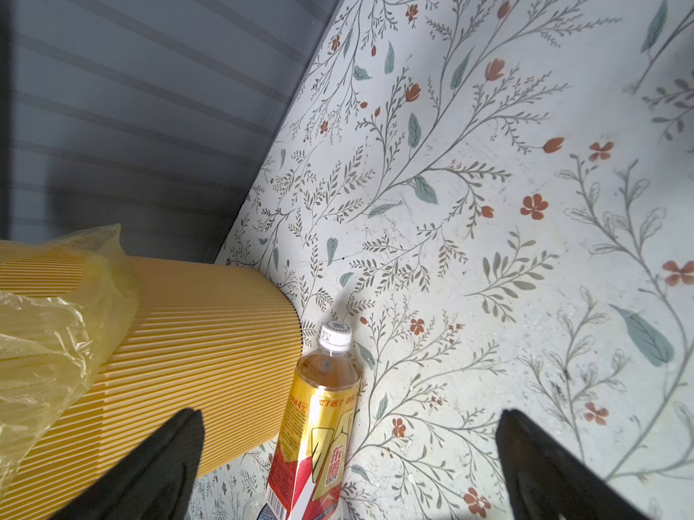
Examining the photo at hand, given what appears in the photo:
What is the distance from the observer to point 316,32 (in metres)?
0.406

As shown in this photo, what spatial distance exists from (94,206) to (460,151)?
496mm

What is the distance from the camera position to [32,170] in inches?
14.70

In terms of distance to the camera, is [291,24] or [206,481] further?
[206,481]

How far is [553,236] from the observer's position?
19.9 centimetres

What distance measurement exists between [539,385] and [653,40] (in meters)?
0.202

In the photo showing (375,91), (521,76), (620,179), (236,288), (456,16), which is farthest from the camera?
(236,288)

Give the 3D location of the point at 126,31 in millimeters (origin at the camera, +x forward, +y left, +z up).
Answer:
(320, 234, 229)

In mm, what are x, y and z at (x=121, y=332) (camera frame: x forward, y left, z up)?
(245, 179, -53)

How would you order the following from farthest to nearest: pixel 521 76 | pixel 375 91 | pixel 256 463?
1. pixel 256 463
2. pixel 375 91
3. pixel 521 76

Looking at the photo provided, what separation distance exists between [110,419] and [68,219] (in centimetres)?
33.7

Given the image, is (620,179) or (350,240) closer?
(620,179)

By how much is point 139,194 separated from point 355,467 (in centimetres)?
45.6

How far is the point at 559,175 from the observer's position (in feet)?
0.648

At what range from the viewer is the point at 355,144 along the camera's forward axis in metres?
0.333

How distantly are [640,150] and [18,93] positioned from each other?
0.542 metres

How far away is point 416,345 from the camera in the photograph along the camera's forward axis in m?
0.271

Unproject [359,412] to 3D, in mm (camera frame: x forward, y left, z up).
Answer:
(317, -13, -147)

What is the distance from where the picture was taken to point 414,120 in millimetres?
278

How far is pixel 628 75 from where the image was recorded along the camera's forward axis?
174 millimetres

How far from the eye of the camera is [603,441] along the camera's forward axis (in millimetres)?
179

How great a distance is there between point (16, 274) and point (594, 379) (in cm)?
38.9

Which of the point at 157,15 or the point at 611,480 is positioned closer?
the point at 611,480
